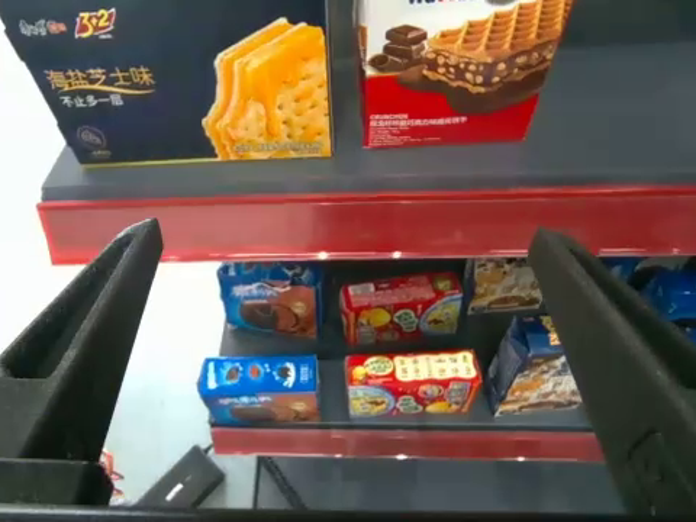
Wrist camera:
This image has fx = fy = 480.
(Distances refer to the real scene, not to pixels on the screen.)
range pixel (x=334, y=163) to pixel (x=125, y=148): 12.1 centimetres
range pixel (x=528, y=216) to pixel (x=669, y=395): 20.8 centimetres
range pixel (x=677, y=432) to pixel (x=71, y=338): 10.4 centimetres
farther one between pixel (x=677, y=432) and pixel (x=334, y=163): Pixel (x=334, y=163)
camera-nearest of pixel (x=71, y=338) and pixel (x=528, y=216): Pixel (x=71, y=338)
pixel (x=125, y=148) z distance from camera: 27.4 centimetres
viewer distance to pixel (x=669, y=395): 8.4 centimetres
